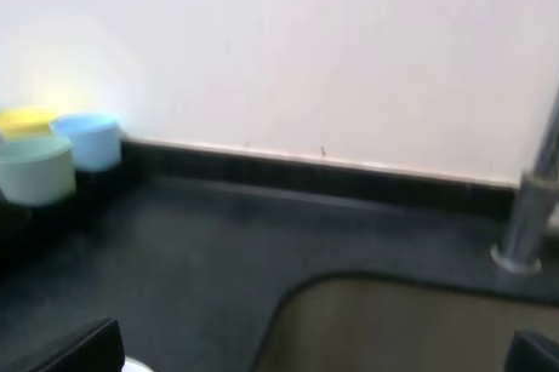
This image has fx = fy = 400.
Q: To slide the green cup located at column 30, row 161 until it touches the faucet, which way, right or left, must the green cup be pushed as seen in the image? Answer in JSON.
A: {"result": "right"}
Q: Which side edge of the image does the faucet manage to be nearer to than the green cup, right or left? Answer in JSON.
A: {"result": "right"}
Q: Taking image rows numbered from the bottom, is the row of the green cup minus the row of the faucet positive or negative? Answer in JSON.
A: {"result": "positive"}
